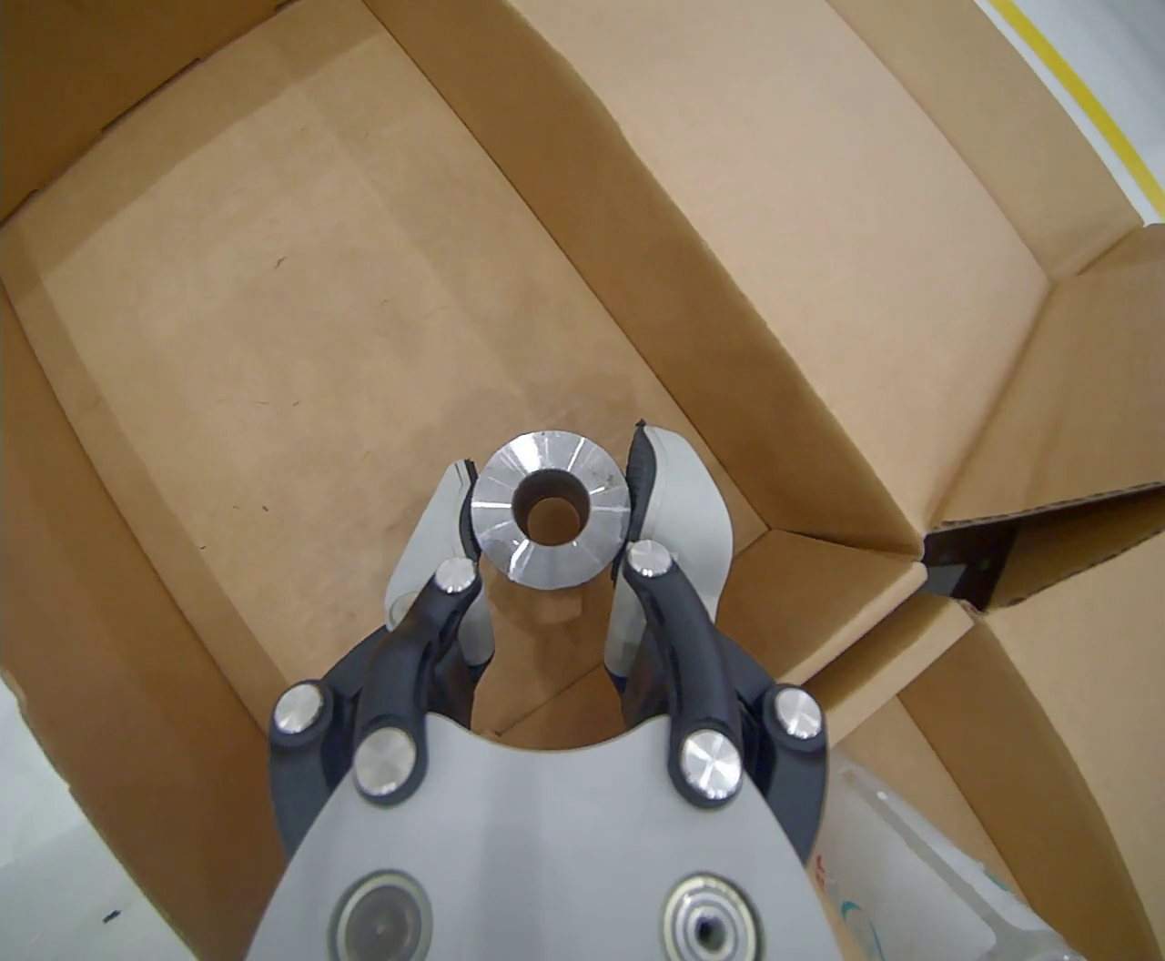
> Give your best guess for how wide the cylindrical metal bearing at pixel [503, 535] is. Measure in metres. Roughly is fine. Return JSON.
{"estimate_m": 0.04}
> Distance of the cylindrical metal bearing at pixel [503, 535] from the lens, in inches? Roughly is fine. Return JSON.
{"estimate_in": 4}
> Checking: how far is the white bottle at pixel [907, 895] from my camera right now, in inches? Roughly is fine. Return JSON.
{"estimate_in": 4}
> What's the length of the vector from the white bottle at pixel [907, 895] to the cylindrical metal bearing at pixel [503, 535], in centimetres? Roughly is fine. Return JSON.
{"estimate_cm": 13}
